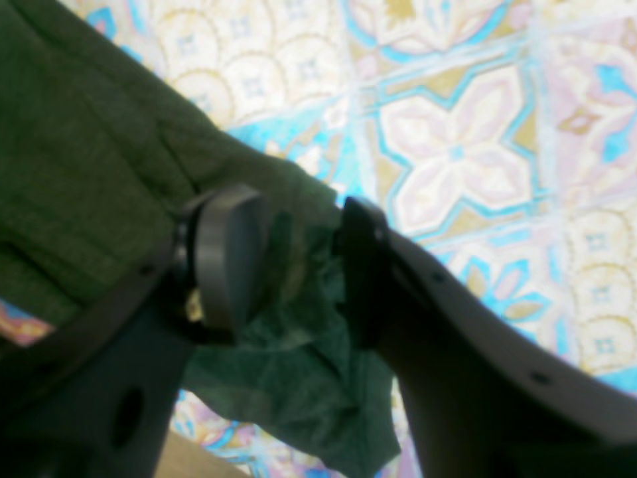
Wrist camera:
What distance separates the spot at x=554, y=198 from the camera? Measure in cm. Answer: about 19.2 cm
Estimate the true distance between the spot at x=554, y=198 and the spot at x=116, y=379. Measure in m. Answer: about 0.206 m
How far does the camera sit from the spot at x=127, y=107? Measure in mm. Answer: about 158 mm
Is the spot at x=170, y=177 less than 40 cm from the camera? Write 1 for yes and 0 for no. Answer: 1
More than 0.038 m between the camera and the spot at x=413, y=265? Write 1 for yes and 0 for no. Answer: 1
